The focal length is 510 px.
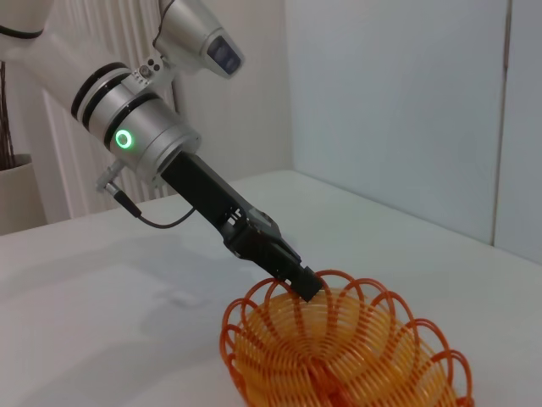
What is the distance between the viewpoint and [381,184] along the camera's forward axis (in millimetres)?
675

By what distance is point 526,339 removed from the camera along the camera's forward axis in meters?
0.382

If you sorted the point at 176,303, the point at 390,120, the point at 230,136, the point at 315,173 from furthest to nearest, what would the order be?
the point at 230,136
the point at 315,173
the point at 390,120
the point at 176,303

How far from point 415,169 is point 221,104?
1.061 m

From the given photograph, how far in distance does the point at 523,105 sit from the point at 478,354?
0.236m

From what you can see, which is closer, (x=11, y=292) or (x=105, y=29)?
(x=11, y=292)

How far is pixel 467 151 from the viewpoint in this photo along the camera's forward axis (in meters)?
0.536

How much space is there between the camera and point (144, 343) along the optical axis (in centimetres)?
41.7

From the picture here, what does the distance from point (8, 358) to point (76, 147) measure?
1438 mm

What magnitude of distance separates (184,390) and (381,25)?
0.464 meters

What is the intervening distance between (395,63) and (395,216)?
18.0 centimetres

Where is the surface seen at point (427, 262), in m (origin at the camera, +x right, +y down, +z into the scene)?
(0.148, 0.057, 0.505)

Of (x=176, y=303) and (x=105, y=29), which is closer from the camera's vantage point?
(x=176, y=303)

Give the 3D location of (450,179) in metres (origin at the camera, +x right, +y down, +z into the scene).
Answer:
(0.191, -0.028, 0.568)

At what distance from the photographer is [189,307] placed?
0.464m

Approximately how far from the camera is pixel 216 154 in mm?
1721

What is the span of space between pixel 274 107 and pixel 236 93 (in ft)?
0.694

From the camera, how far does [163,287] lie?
505 millimetres

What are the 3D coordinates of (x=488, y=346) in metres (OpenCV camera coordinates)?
(0.154, 0.103, 0.378)

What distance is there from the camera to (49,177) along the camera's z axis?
6.041 feet

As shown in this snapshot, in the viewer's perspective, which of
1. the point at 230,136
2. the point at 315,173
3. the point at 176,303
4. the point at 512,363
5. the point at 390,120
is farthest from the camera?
the point at 230,136

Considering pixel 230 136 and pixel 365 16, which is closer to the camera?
pixel 365 16

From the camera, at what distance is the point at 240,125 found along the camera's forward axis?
59.14 inches
